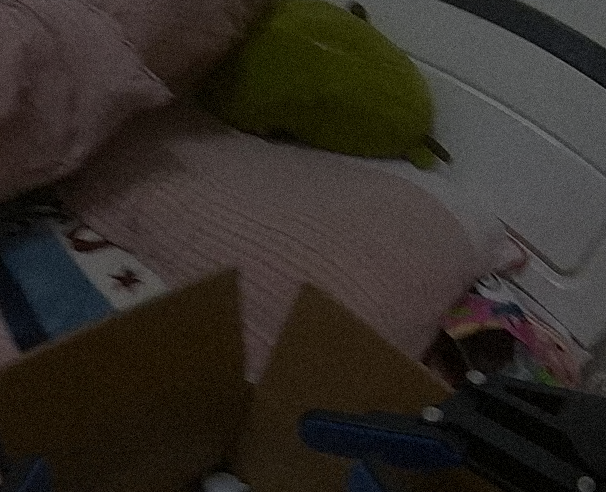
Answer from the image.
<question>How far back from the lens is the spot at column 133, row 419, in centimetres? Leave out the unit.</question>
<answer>17.5</answer>
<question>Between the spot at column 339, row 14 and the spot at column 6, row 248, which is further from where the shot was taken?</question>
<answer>spot at column 339, row 14</answer>
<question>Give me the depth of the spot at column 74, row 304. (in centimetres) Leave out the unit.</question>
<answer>37.4</answer>
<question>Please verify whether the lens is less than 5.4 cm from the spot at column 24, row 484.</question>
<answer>no</answer>
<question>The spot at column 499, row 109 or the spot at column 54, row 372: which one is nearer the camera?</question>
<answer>spot at column 54, row 372</answer>
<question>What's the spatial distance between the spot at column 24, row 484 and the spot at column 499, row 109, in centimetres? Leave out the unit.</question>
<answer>67.3</answer>
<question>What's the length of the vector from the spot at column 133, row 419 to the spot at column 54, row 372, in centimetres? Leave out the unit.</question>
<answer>5.0</answer>
